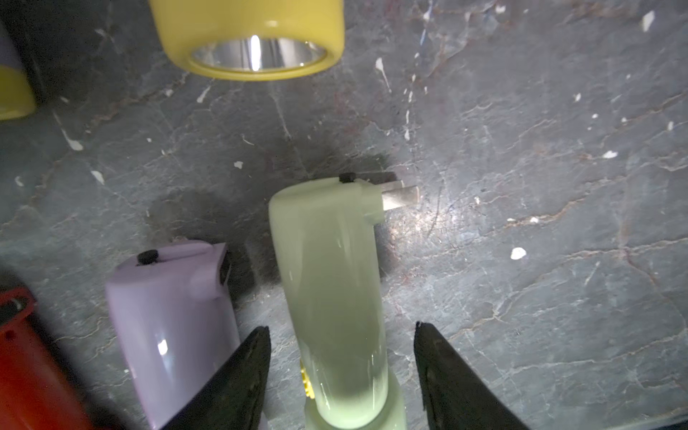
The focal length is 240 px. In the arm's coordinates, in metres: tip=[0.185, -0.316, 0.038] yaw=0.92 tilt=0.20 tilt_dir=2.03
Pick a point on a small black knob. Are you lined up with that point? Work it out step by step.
Small black knob: at (147, 257)
Going straight down, the gripper lands at: (343, 341)
Offset right in the image ~ -0.071 m
Offset up in the image ~ 0.034 m
Image right, in the arm's axes = (cos(yaw), sin(yaw)) = (cos(0.92), sin(0.92)) = (0.606, 0.796)
Image up, in the arm's axes = (-sin(yaw), cos(yaw)) = (-0.796, 0.606)
Move = offset right * image right + offset up * image up = -0.071 * (0.606, 0.796) + 0.034 * (-0.796, 0.606) = (-0.070, -0.036) m
New position = tip + move = (0.185, -0.316) + (-0.070, -0.036) = (0.115, -0.352) m
Distance to move = sqrt((-0.070)**2 + (-0.036)**2) = 0.079 m
Lined up (within 0.02 m)? 0.079 >= 0.02, so no
